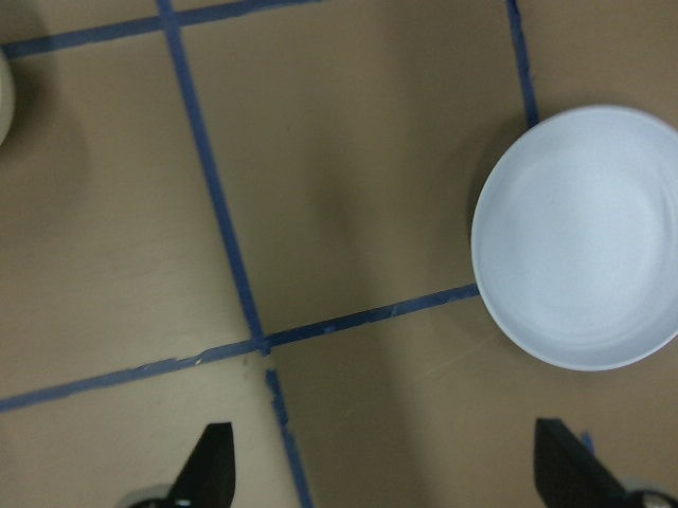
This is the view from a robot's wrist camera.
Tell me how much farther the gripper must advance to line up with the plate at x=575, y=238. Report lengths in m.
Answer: Roughly 0.238m ahead of the tips.
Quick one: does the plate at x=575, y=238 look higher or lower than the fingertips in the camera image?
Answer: The plate at x=575, y=238 is higher in the camera image.
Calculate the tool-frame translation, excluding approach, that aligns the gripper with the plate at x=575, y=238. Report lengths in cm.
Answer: Move 17.2cm right and 4.5cm up.
